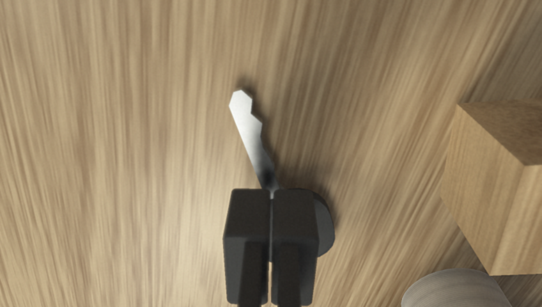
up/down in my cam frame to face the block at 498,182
up
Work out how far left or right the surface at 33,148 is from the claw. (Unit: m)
left 0.067
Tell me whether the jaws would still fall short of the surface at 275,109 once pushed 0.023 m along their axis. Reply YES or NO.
NO
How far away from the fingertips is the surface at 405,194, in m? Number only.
0.041
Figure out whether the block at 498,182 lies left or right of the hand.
right
